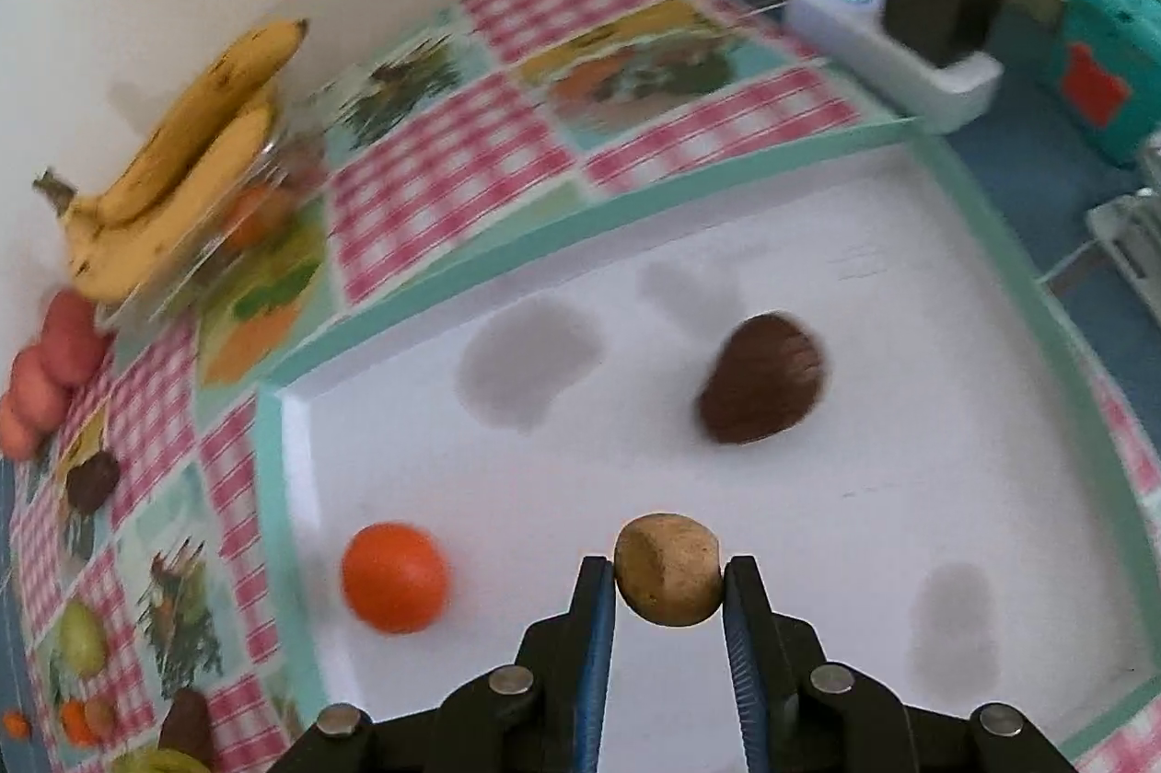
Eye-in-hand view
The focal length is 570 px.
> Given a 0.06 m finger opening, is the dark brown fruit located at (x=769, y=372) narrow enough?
yep
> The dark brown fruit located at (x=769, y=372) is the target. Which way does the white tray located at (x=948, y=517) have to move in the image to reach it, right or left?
left
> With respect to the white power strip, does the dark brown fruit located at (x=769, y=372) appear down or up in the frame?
down
